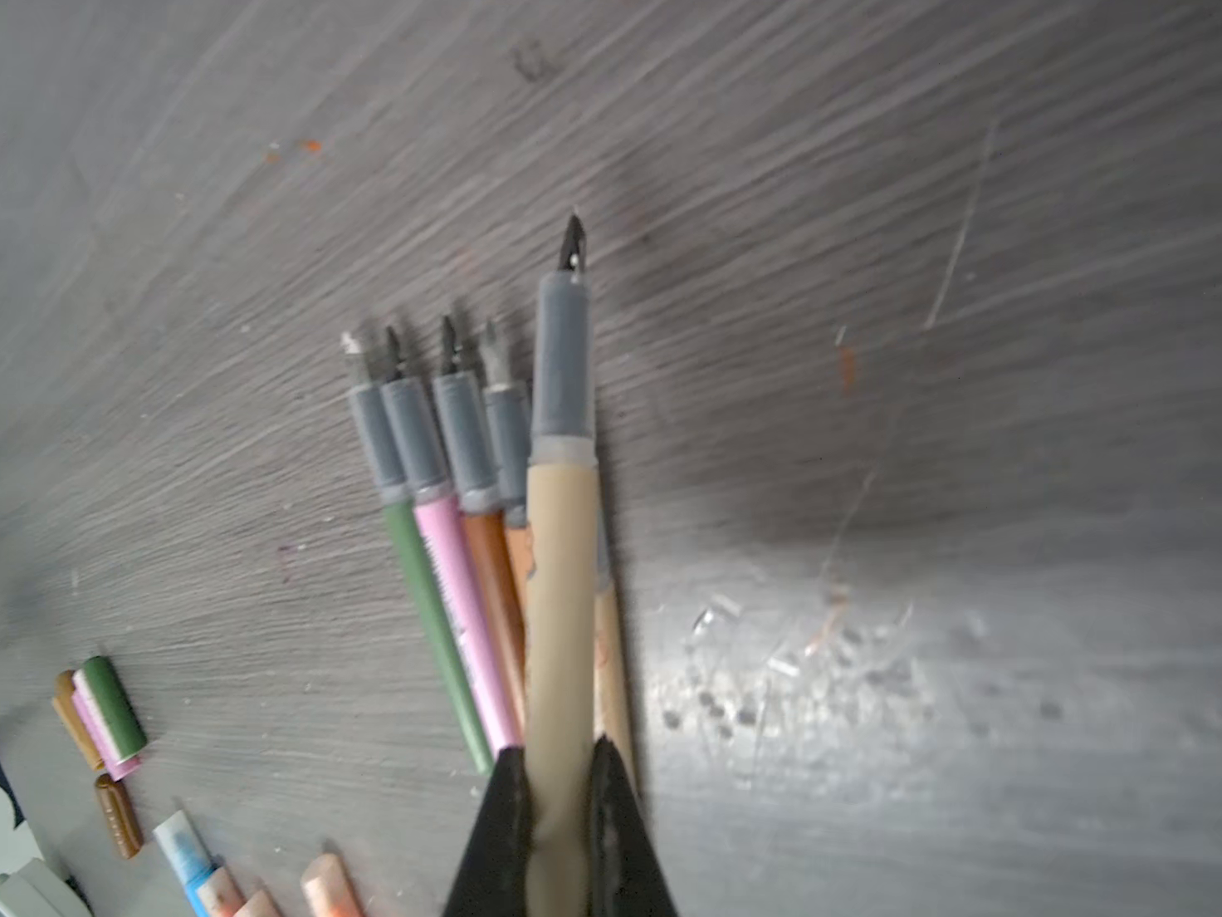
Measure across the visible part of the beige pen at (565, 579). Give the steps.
Actual span ≈ 1.0 cm
Opposite edges: (528, 579), (594, 580)
Apparent span = √((594 - 528)² + (580 - 579)²) = 66 px
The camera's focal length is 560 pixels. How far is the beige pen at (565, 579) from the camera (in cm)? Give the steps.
Distance = focal length · actual span / apparent span = 560 · 1.0 / 66 = 8.5 cm
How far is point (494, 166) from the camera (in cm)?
12.5
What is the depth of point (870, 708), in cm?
11.1
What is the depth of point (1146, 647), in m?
0.087
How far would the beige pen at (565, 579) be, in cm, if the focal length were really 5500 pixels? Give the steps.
Distance = focal length · actual span / apparent span = 5500 · 1.0 / 66 = 83.3 cm
